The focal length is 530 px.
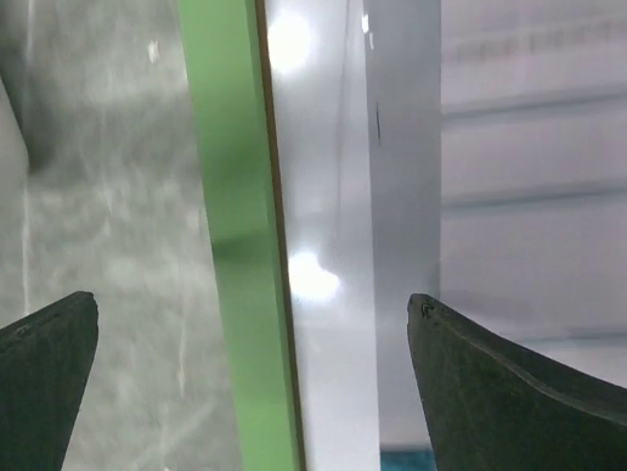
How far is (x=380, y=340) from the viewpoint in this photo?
169mm

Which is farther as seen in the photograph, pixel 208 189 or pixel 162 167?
pixel 162 167

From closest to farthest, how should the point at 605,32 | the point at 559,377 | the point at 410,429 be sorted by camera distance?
the point at 559,377, the point at 605,32, the point at 410,429

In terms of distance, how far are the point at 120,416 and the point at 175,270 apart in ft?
0.27

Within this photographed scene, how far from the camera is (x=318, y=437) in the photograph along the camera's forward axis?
185 mm

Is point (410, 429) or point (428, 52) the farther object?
point (410, 429)

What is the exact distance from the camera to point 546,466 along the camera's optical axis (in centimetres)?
7.5

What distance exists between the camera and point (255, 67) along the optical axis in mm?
143

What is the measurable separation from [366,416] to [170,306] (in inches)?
3.25

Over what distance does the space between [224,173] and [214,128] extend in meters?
0.01

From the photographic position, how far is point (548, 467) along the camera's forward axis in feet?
0.24

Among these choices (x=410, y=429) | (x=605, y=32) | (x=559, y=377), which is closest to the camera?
(x=559, y=377)

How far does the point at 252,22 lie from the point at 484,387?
0.11 meters

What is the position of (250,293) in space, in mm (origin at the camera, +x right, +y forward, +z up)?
(-20, 167, -19)

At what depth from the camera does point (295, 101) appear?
0.491ft

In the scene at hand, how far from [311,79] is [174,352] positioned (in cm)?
12.1

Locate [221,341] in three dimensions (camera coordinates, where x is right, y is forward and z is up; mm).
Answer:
(-35, 198, -40)

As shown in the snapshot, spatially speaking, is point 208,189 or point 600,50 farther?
point 208,189

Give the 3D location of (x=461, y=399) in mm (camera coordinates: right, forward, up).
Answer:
(29, 107, -33)

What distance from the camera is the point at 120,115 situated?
0.581 feet

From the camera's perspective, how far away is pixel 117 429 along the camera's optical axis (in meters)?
0.23

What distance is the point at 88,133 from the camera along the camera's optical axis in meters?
0.18

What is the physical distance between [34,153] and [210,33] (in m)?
0.10
